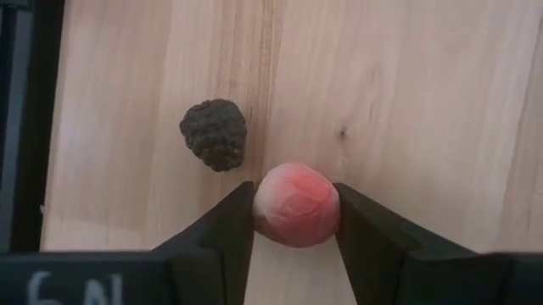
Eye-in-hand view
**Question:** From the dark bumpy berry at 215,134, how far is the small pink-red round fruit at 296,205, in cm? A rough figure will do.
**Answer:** Approximately 3 centimetres.

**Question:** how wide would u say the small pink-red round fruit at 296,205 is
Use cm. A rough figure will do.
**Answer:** Approximately 3 centimetres.

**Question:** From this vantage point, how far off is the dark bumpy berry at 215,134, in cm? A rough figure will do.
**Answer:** Approximately 9 centimetres.

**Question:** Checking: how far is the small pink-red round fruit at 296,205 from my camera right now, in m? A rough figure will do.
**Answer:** Approximately 0.08 metres.

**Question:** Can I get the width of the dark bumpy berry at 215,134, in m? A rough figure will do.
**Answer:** Approximately 0.02 metres.

